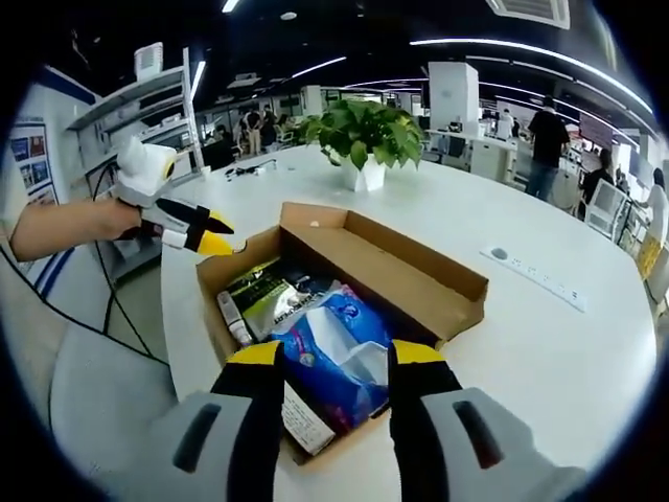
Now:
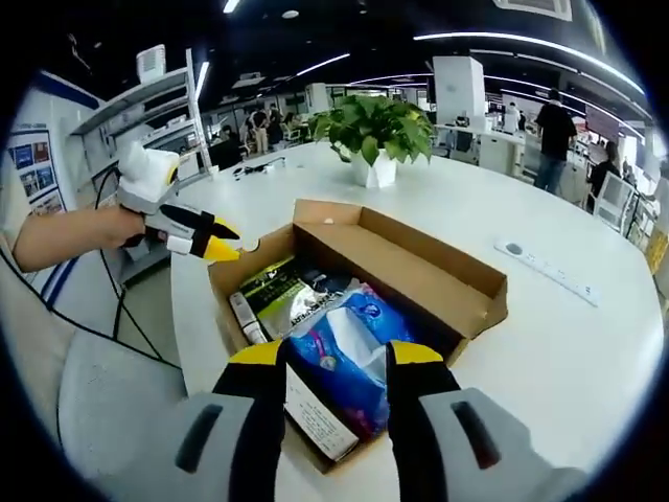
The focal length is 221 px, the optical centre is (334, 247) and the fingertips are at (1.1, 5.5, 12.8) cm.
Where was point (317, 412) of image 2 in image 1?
[295, 407]
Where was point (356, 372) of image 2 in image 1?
[334, 369]
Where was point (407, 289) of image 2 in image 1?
[386, 291]
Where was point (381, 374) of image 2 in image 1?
[360, 372]
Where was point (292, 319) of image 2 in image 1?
[275, 318]
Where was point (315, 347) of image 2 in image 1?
[295, 345]
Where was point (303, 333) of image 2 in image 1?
[285, 331]
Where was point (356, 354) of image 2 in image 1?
[334, 351]
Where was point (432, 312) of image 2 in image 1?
[409, 313]
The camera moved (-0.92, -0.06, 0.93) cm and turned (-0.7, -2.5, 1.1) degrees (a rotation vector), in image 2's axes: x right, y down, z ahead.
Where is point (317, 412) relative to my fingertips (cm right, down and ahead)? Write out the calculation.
Same point in image 1: (295, 407)
Lens distortion: too large to triangulate
Estimated depth ~ 13.8 cm
Right of the camera ~ -1.4 cm
Down from the camera ~ 13.1 cm
Offset = (right, down, depth) - fingertips = (-1.4, 13.1, 13.8) - (1.1, 5.5, 12.8) = (-2.5, 7.6, 1.0) cm
Between the fingers? no
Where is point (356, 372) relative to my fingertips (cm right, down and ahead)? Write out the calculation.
Same point in image 1: (334, 369)
Lens distortion: too large to triangulate
Estimated depth ~ 15.2 cm
Right of the camera ~ 1.8 cm
Down from the camera ~ 9.9 cm
Offset = (right, down, depth) - fingertips = (1.8, 9.9, 15.2) - (1.1, 5.5, 12.8) = (0.7, 4.4, 2.4) cm
Between the fingers? no
